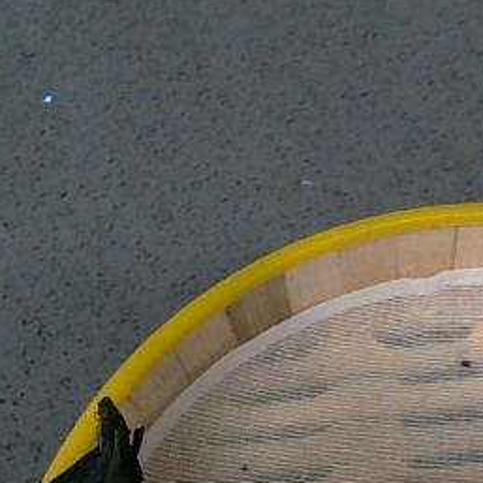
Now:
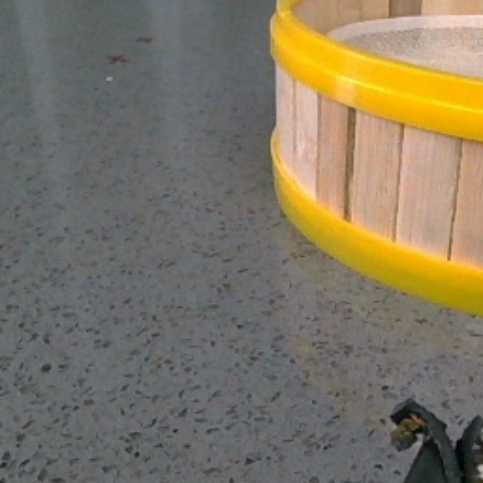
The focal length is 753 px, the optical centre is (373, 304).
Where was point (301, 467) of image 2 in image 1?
out of view
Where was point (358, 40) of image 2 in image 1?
[184, 423]
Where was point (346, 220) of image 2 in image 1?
out of view
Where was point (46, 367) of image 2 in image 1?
out of view
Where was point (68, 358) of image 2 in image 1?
out of view
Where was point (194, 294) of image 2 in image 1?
out of view
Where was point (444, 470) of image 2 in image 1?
on the gripper
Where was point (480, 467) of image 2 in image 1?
on the gripper
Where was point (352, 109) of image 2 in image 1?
out of view
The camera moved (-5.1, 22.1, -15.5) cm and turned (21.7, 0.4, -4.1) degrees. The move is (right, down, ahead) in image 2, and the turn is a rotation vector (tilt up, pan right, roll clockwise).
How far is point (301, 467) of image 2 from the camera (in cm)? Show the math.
In image 1: out of view, so can't triangulate
Estimated depth ≈ 16.7 cm
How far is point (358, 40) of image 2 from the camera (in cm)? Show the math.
In image 1: (184, 423)
Lens distortion: small
Without the rotation = (184, 423) rotated by (-21.7, -0.4, 4.1) degrees = (130, 734)
Parallax in y = 734 - 40 = 694 px
Pixels from centre = 734 - 304 = 430 px
Depth = (focal length · move down - pixels from centre · move ahead) / parallax = (753 · 22.1 - 430 · (-15.5)) / 694 = (16641.3 - (-6665)) / 694 = 23306.3 / 694 = 33.6 cm
